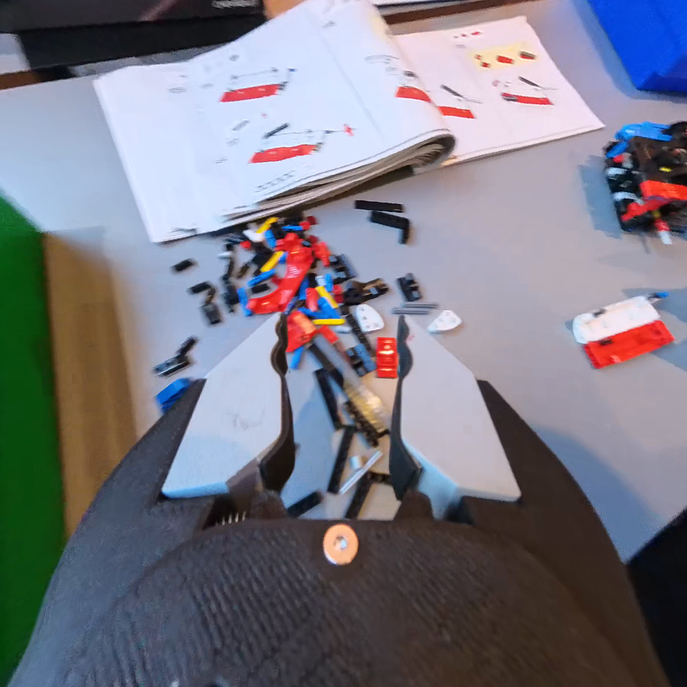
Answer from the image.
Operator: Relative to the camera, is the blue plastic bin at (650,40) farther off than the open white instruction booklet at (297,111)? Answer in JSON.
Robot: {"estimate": true}
